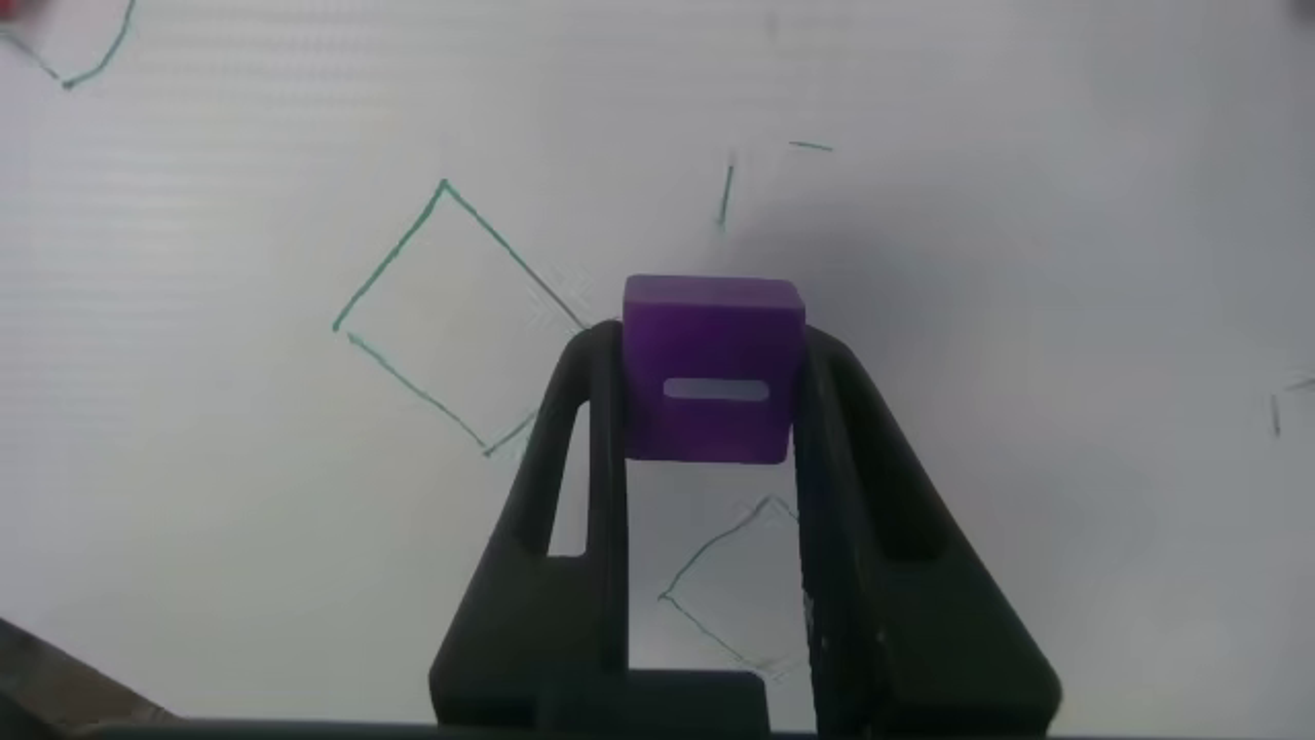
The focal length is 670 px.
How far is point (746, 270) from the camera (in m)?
0.149
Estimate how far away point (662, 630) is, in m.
0.201
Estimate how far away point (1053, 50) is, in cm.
12.8
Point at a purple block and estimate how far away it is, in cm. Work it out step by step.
Position in the image: (709, 327)
Edges: (709, 462), (715, 279)
Size in the image = √((715 − 709)² + (462 − 279)²) = 183 px
Actual size ≈ 3.2 cm
Depth = focal length × actual size ÷ size in the image = 670 × 3.2 ÷ 183 = 11.7 cm
